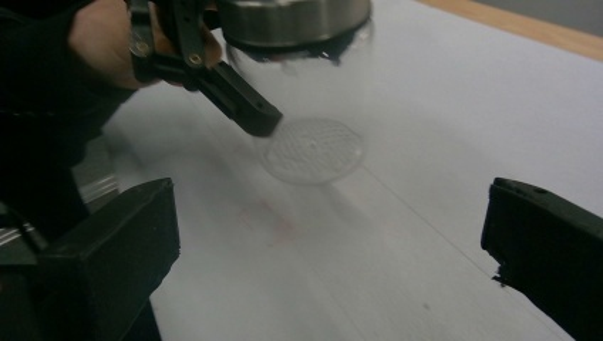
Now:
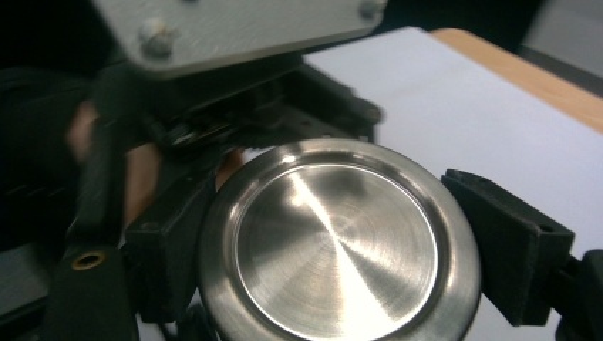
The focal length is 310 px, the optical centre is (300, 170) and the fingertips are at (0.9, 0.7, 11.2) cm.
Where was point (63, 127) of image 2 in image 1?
[64, 34]
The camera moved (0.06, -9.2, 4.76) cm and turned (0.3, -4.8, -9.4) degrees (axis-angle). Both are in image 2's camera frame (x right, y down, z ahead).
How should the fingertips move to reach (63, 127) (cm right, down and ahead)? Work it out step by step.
Same point in image 1: (64, 34)
Lens distortion: small
Corrected for the turn = (64, 34) rotated by (-0.3, 4.8, 9.4) degrees = (126, 11)
Disparity in y = 11 - 127 = -116 px
Pixels from centre = 11 - 170 = -159 px
Depth = (focal length * move down - pixels from centre * move ahead) / disparity = (310 * (-9.2) - (-159) * 4.76) / (-116) = (-2852 - (-756.84)) / (-116) = -2095.16 / (-116) = 18.1 cm
Right of the camera ~ -14.1 cm
Down from the camera ~ -2.5 cm
Offset = (right, down, depth) - fingertips = (-14.1, -2.5, 18.1) - (0.9, 0.7, 11.2) = (-15.0, -3.2, 6.9) cm
Between the fingers? no
